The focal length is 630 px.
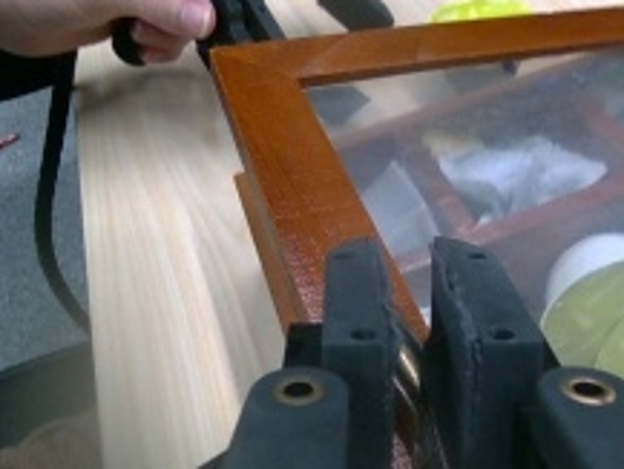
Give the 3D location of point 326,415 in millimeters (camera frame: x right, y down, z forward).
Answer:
(2, 20, 67)

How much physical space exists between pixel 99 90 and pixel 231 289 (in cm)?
19.0

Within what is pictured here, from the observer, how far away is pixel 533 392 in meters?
0.073

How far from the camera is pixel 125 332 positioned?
259 mm

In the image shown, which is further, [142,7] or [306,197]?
[142,7]

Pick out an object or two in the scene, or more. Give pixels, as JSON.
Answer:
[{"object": "glass lid", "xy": [297, 153]}]

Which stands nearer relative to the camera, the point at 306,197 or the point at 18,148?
the point at 306,197

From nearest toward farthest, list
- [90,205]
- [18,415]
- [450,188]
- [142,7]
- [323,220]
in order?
1. [323,220]
2. [450,188]
3. [142,7]
4. [90,205]
5. [18,415]

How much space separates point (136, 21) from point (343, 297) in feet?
0.889

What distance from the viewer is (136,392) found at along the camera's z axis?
23.8 cm

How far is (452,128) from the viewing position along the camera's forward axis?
20.1 cm

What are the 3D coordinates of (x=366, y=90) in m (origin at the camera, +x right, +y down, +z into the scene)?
(0.019, -0.048, 0.211)

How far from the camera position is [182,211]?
0.989 ft

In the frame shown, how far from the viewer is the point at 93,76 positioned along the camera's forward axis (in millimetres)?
398

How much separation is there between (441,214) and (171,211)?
163 mm

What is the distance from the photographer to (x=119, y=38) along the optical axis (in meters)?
0.338

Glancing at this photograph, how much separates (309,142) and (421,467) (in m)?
0.113

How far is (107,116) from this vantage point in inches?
14.44
